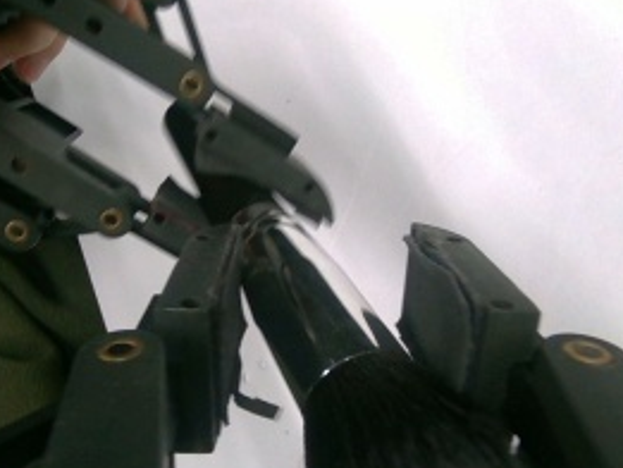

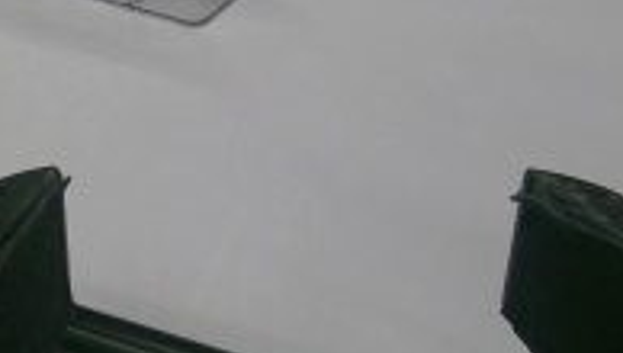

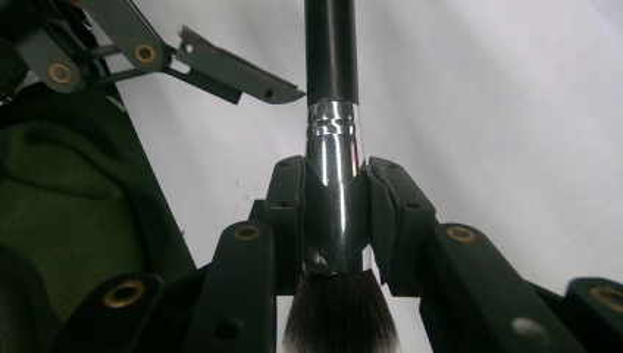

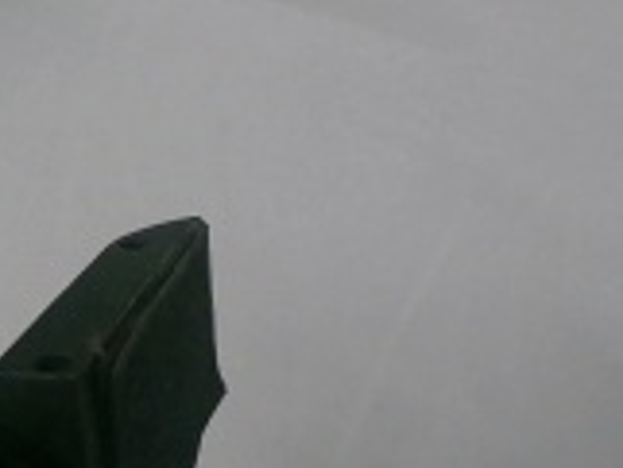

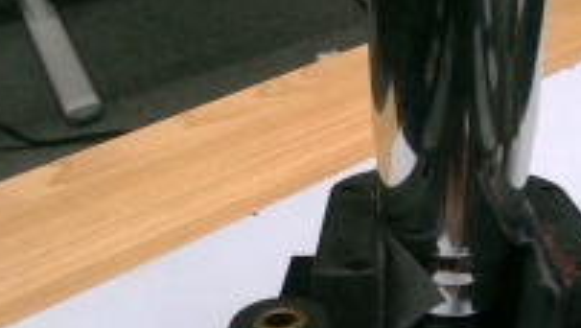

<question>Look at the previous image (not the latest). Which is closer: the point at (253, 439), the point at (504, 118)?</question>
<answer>The point at (253, 439).</answer>
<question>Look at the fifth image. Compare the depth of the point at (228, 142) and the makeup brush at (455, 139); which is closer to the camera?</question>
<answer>The makeup brush at (455, 139).</answer>
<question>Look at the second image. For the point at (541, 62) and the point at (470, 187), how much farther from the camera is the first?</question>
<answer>Approx. 50 mm.</answer>
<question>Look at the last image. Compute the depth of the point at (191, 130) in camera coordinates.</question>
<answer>Approx. 355 mm.</answer>
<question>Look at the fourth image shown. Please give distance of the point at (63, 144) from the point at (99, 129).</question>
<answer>Approx. 10 mm.</answer>
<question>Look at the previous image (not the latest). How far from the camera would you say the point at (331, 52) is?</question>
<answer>Approx. 243 mm.</answer>
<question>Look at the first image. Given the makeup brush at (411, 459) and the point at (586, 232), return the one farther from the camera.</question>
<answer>The point at (586, 232).</answer>
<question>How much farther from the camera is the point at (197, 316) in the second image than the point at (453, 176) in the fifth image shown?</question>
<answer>129 mm.</answer>
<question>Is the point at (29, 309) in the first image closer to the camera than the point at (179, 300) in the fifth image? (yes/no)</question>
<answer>No.</answer>
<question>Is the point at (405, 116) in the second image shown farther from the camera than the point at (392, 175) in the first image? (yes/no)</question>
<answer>Yes.</answer>
